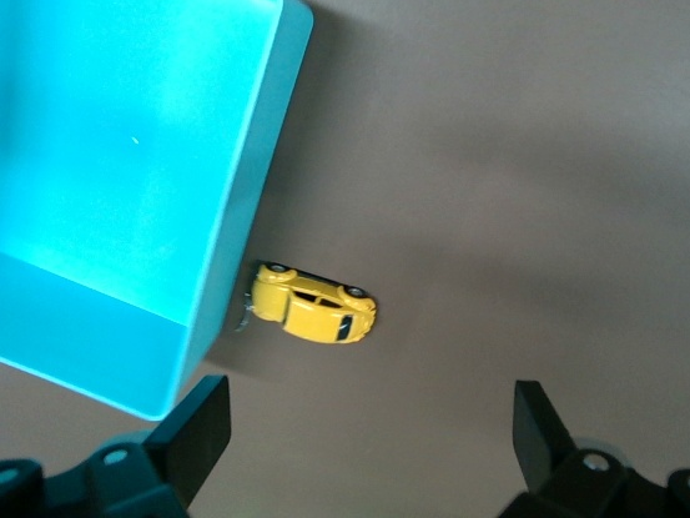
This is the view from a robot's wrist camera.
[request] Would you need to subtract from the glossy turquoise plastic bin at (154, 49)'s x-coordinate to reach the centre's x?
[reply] no
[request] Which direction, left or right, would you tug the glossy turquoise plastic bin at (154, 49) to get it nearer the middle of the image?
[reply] right
